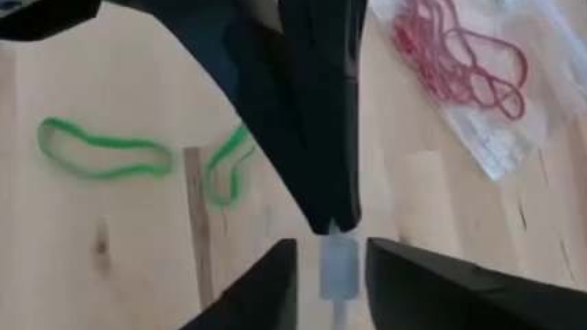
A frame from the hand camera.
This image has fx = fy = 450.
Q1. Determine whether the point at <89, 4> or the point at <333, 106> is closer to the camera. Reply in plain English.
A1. That's the point at <333, 106>.

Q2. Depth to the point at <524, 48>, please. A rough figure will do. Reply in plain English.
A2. It's 14 inches away.

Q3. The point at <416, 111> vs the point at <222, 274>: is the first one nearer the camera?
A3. no

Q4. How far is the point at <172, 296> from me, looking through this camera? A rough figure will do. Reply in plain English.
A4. Roughly 10 inches from the viewpoint.

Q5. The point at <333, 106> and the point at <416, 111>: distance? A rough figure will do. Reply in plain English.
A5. 9 inches or so.

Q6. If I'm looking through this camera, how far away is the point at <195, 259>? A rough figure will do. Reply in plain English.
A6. Maybe 10 inches.

